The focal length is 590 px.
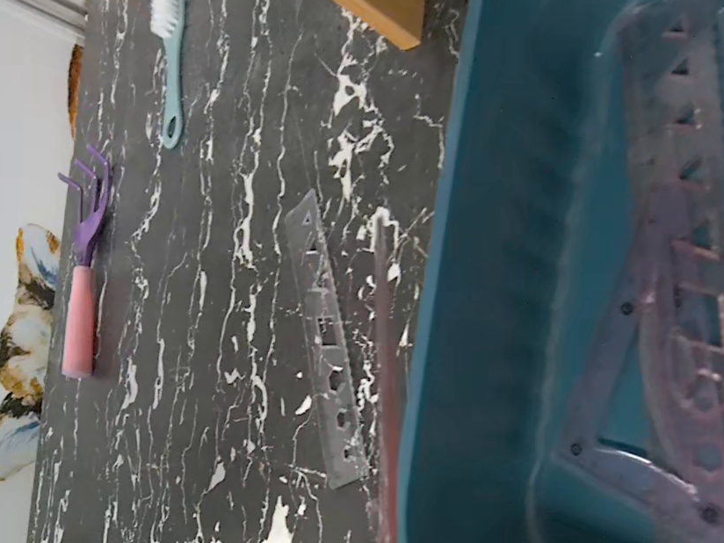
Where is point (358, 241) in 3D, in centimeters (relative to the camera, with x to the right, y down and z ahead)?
(-0.1, -1.4, 32.6)

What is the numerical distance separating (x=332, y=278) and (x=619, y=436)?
0.182 m

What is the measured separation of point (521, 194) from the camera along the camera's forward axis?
8.38 inches

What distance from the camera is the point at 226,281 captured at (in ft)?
1.395

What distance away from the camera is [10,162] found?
759mm

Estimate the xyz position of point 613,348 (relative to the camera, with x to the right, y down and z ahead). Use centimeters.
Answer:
(9.0, 2.6, 20.3)

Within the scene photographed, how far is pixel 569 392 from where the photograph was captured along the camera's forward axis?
212 millimetres

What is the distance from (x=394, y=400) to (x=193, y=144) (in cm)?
30.5

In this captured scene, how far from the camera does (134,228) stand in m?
0.562

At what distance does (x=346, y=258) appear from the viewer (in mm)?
332

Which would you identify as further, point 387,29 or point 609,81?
point 387,29

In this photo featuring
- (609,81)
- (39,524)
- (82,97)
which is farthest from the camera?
(82,97)

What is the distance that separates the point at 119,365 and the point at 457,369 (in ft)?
1.411

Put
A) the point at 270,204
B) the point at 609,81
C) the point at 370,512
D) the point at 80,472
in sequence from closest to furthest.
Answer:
the point at 609,81
the point at 370,512
the point at 270,204
the point at 80,472

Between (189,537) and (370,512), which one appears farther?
(189,537)

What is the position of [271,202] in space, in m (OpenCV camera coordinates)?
(-0.058, -0.040, 0.399)

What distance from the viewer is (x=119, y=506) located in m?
0.496

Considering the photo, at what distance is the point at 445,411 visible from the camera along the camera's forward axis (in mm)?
191

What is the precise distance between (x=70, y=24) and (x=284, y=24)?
51.8cm

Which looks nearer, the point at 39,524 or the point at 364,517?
the point at 364,517

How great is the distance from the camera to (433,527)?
185 millimetres

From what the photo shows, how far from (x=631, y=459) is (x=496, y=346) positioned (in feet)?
0.190

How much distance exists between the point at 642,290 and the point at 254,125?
0.999 feet
